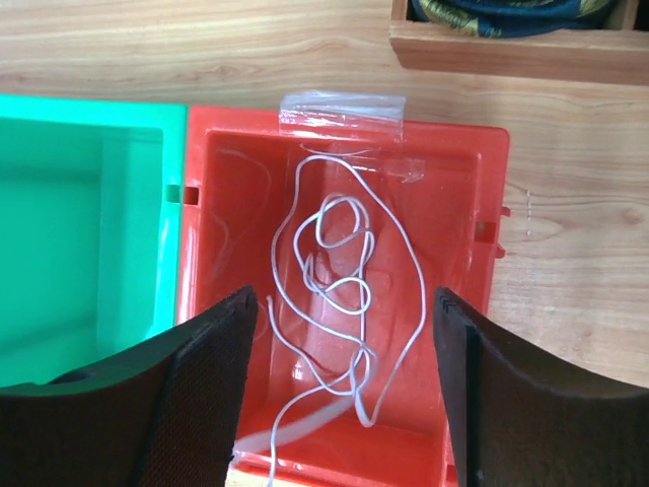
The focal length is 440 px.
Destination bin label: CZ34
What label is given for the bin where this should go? CZ34
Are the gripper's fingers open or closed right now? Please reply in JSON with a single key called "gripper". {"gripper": "open"}
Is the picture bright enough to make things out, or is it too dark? Bright enough
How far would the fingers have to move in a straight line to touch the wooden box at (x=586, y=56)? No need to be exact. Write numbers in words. Thirteen centimetres.
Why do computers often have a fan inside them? A fan moves air through the computer to keep its parts from overheating.
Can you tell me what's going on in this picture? Two dark gripper fingers reach over a red plastic bin holding a tangled white cord, with a green bin beside it on a wood-grain surface.
